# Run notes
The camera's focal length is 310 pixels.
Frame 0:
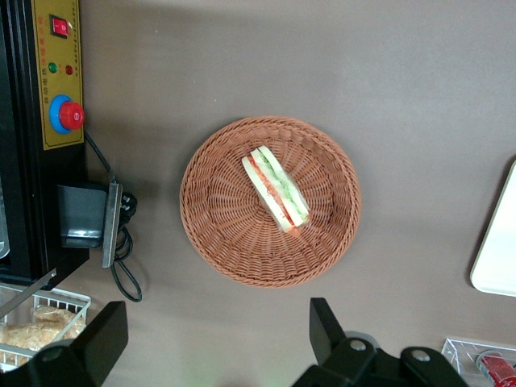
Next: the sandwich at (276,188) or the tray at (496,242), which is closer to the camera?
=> Going with the sandwich.
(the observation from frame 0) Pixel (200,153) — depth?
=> Around 48.5 centimetres.
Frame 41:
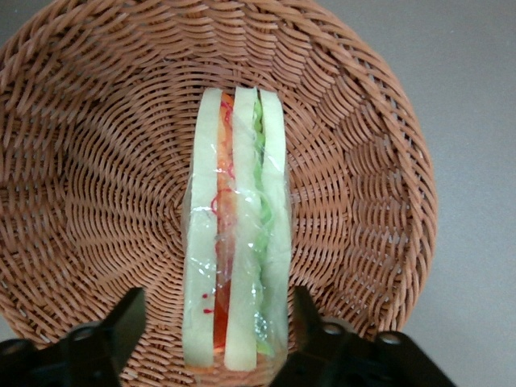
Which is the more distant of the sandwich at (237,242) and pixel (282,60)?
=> Looks like pixel (282,60).
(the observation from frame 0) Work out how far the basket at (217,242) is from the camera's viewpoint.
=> It's 56.2 centimetres away.
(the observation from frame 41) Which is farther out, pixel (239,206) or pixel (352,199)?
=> Pixel (352,199) is the more distant one.
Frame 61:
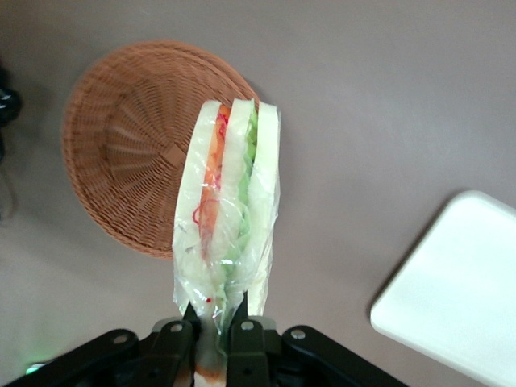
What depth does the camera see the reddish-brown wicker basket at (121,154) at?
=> The camera is 46.1 centimetres from the reddish-brown wicker basket at (121,154).
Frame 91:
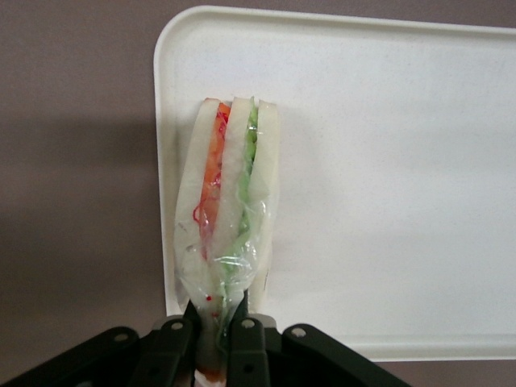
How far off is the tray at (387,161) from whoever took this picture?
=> 23.4 centimetres.
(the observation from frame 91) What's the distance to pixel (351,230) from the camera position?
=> Somewhere near 24.9 centimetres.
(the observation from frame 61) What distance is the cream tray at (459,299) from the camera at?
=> Around 50.4 centimetres.
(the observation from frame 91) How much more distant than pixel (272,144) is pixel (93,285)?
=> Something like 9.3 centimetres.
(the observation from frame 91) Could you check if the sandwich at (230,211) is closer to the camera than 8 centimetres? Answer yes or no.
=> no
